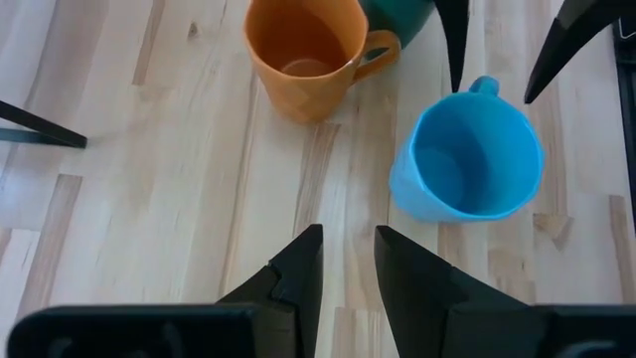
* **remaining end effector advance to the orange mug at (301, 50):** 23.1 cm
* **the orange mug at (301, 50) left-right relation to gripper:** left
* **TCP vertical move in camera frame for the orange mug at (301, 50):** up
